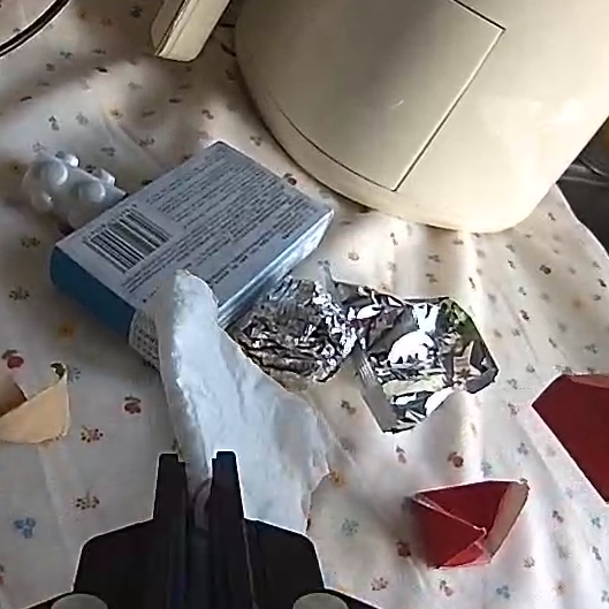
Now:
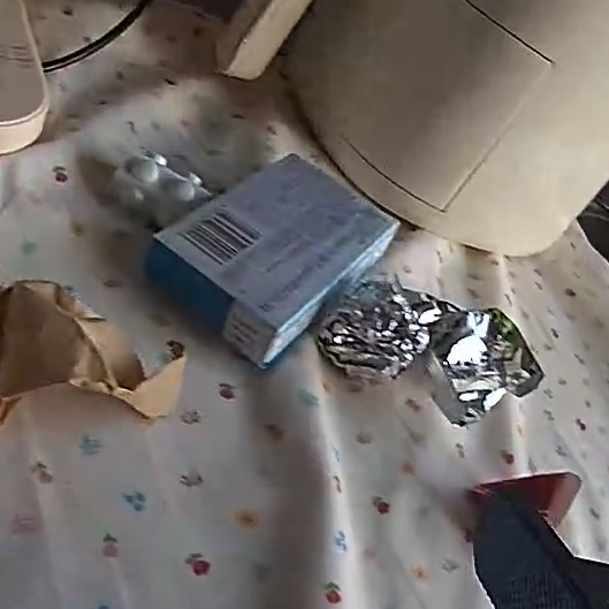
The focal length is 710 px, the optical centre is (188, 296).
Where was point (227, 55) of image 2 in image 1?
[160, 37]
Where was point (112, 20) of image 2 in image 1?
[39, 9]
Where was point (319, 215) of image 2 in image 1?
[240, 210]
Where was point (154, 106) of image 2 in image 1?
[83, 97]
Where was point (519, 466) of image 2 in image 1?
[470, 470]
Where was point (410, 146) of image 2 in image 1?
[354, 125]
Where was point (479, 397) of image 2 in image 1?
[419, 400]
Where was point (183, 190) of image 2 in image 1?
[94, 191]
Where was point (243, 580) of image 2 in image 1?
hidden
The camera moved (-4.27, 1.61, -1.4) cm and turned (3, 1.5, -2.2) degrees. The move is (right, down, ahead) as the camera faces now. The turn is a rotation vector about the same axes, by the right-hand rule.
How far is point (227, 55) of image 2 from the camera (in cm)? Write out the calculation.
In image 1: (160, 37)
Lens distortion: too large to triangulate
Depth ≈ 39.7 cm
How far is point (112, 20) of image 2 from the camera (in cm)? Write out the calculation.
In image 1: (39, 9)
Lens distortion: too large to triangulate
Depth ≈ 41.1 cm
